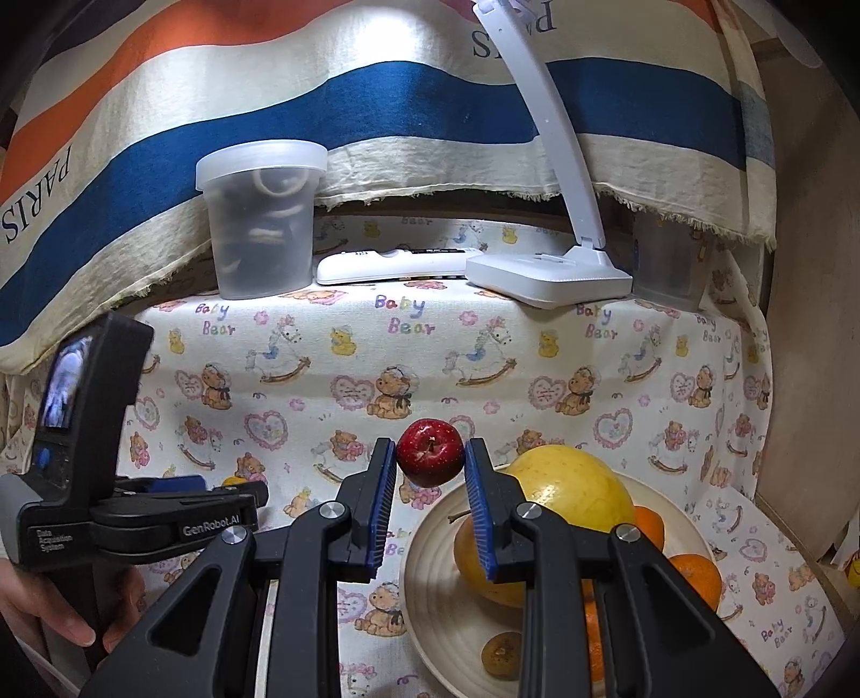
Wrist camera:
Determine the 3D coordinates of the red apple in the camera frame, defined as x right, y down, z forward, and express them in cm.
(0.0, 3.3, 11.5)
